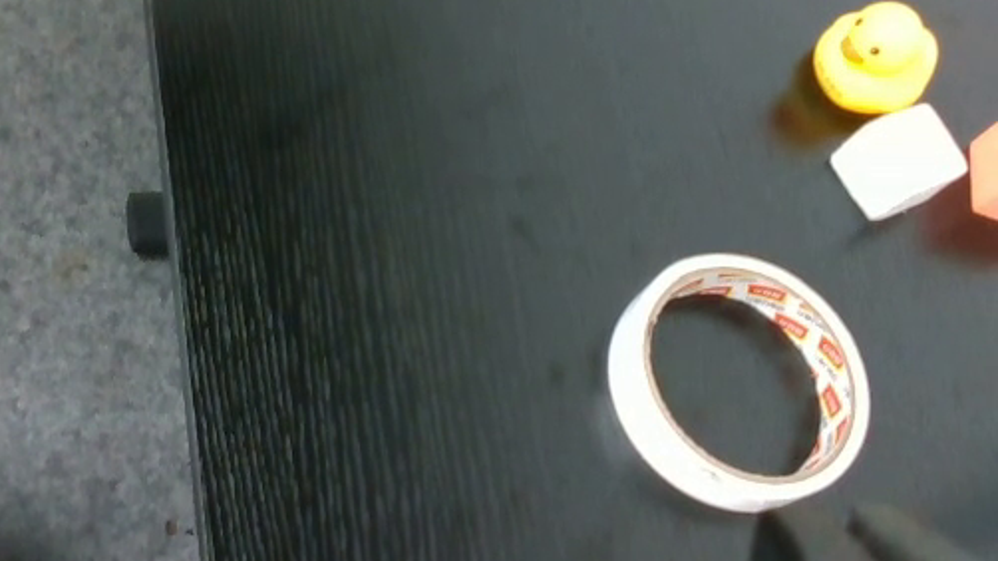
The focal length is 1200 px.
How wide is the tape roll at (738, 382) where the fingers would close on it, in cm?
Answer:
9 cm
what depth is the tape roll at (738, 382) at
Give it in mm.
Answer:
449 mm
